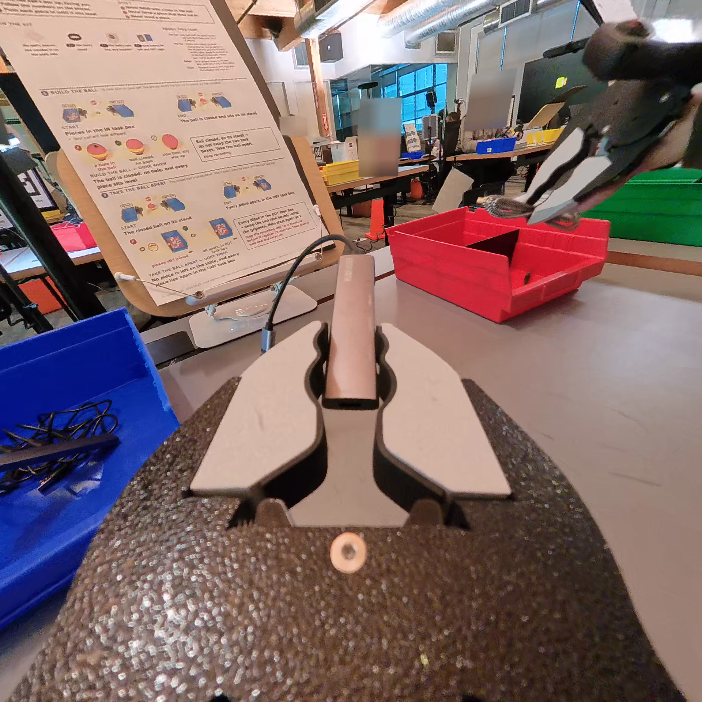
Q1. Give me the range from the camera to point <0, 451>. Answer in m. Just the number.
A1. 0.298

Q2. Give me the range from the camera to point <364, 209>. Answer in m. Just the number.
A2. 4.827

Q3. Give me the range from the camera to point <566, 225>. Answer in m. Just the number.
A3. 0.387

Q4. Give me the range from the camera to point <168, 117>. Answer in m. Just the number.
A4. 0.402

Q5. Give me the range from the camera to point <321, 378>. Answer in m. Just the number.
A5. 0.106

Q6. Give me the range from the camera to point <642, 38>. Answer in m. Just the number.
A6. 0.222

